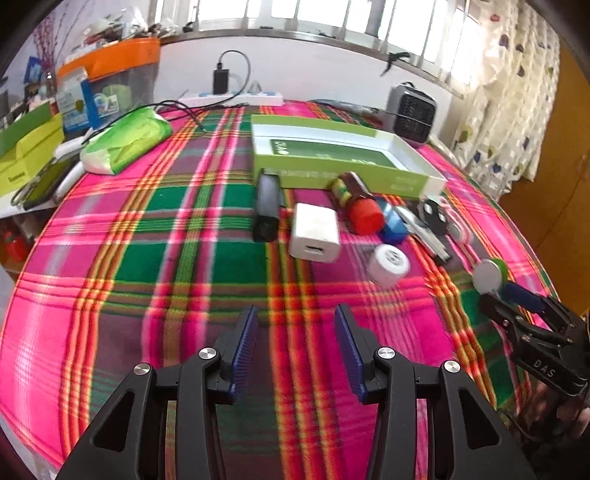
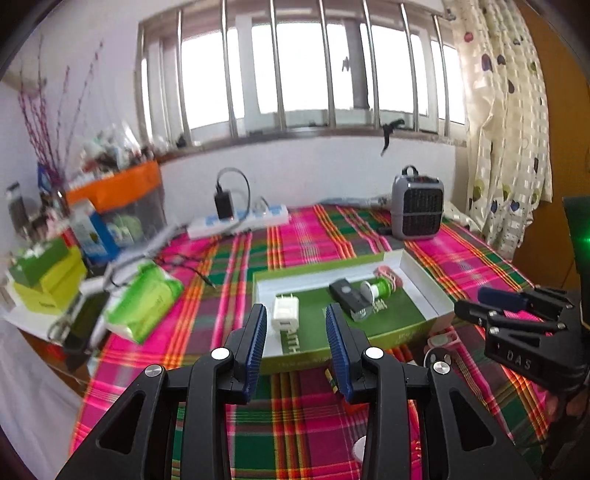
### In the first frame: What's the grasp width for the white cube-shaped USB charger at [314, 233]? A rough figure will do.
3 cm

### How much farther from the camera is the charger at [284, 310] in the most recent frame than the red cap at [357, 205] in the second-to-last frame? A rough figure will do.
9 cm

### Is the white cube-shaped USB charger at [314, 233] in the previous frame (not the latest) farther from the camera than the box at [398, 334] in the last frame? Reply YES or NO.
NO

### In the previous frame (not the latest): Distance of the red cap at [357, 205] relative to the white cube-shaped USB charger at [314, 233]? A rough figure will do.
5 cm

